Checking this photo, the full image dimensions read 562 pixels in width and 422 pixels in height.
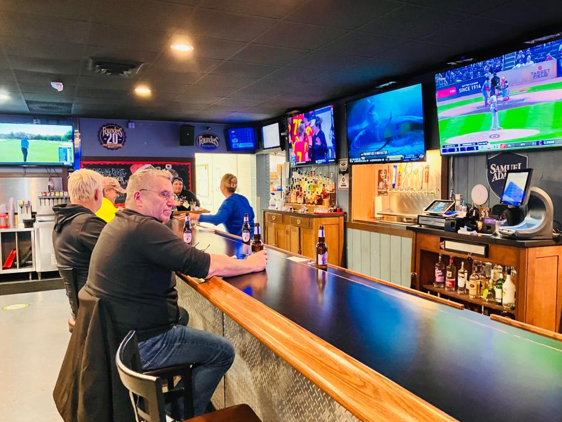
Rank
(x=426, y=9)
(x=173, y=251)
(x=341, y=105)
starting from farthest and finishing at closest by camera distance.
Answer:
(x=341, y=105) → (x=426, y=9) → (x=173, y=251)

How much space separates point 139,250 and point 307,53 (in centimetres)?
292

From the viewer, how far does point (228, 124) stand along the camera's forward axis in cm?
927

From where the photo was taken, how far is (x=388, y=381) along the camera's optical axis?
3.89ft

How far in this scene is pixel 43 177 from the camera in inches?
319

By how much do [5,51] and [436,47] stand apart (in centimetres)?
398

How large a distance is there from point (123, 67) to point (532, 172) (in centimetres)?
400

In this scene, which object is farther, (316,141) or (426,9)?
(316,141)

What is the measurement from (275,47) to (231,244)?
1.84m

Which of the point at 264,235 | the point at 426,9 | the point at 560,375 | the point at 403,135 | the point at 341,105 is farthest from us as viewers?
the point at 264,235

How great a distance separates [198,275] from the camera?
2249 mm

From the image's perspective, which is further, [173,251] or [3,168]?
[3,168]

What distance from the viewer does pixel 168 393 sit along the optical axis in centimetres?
214

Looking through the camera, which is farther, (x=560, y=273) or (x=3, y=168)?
(x=3, y=168)

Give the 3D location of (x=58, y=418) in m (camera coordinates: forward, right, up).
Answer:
(2.98, -1.50, -1.39)

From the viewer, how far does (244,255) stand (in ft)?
10.5

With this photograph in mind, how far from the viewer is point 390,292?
2.20 meters

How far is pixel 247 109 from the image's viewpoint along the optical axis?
748cm

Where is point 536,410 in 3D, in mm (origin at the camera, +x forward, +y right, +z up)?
(1056, 610, -475)

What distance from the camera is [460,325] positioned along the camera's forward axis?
66.1 inches

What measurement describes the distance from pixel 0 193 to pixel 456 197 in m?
7.52

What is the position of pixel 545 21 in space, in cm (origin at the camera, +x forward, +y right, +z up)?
(348, 207, 149)

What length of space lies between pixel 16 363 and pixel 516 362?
3966 mm
